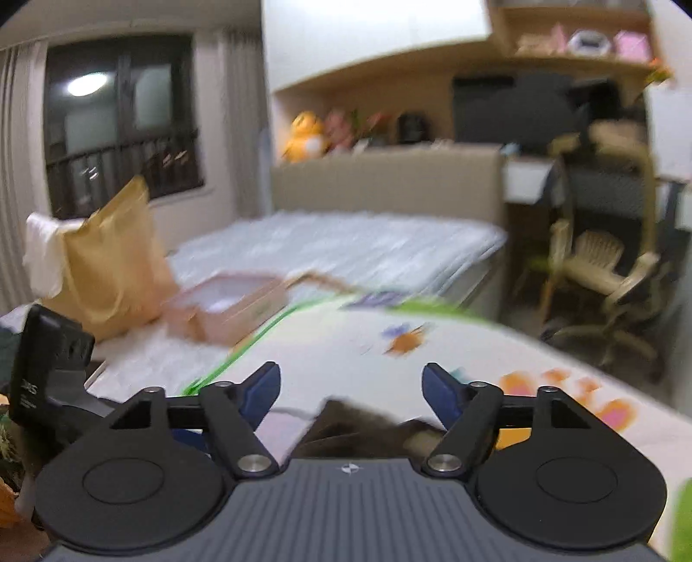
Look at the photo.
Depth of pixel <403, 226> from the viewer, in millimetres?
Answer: 1278 millimetres
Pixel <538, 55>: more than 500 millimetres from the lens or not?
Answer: yes
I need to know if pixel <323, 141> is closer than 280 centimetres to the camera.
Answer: yes
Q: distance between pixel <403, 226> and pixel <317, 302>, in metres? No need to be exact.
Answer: 0.76 metres
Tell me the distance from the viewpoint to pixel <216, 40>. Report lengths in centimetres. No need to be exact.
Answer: 206 centimetres
